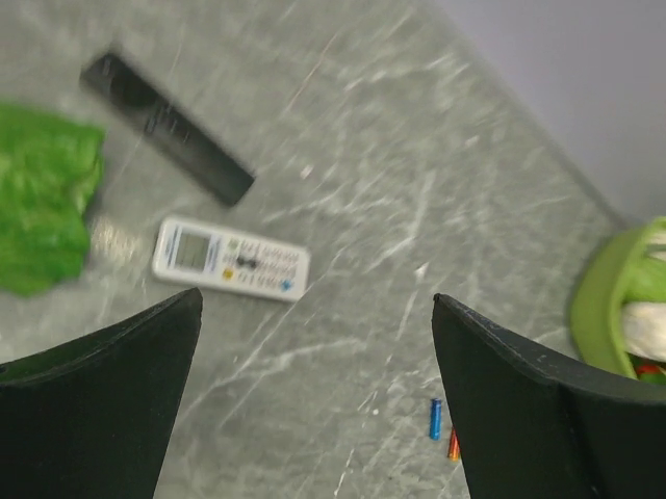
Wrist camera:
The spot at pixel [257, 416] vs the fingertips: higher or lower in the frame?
lower
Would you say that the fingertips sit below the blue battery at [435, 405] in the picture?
no
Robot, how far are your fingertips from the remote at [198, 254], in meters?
0.208 m
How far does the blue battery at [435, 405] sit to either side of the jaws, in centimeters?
right by 12.3 cm
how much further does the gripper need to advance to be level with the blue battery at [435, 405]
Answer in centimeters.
7.9 cm
